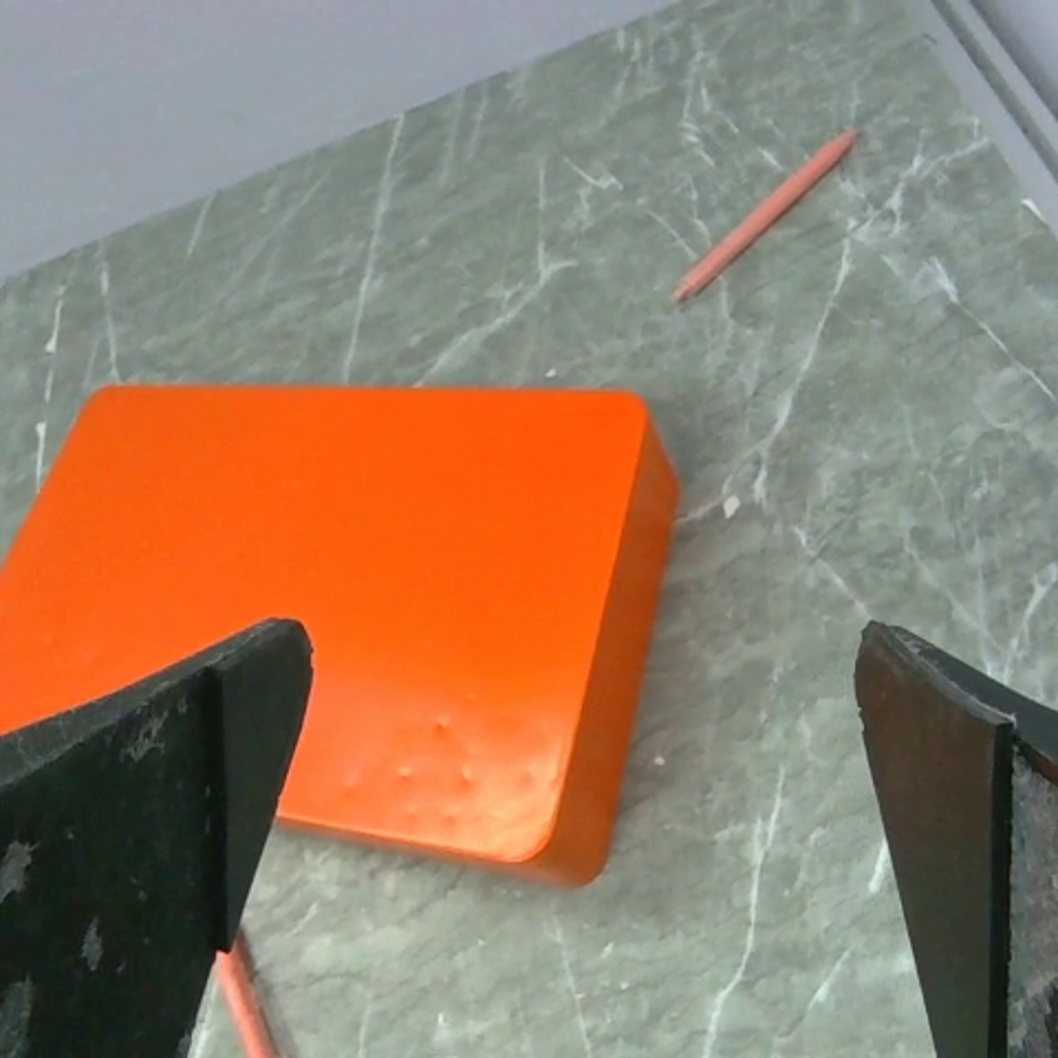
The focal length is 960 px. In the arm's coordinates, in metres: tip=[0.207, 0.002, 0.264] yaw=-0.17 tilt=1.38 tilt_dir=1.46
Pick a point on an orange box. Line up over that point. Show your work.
Orange box: pixel (426, 519)
Spot straight below the gripper: (795, 885)
Gap right in the image: about -0.139 m
Gap up in the image: about 0.146 m
Image right, in the arm's axes = (cos(yaw), sin(yaw)) = (cos(-0.17), sin(-0.17)) = (0.986, -0.169)
Image up, in the arm's axes = (-sin(yaw), cos(yaw)) = (0.169, 0.986)
Move = gap right * image right + gap up * image up = -0.139 * (0.986, -0.169) + 0.146 * (0.169, 0.986) = (-0.112, 0.167) m
Target = tip + move = (0.207, 0.002) + (-0.112, 0.167) = (0.095, 0.169) m
Distance to move = sqrt((-0.112)^2 + 0.167^2) = 0.201 m
Already lined up (within 0.02 m)? 0.201 >= 0.02, so no
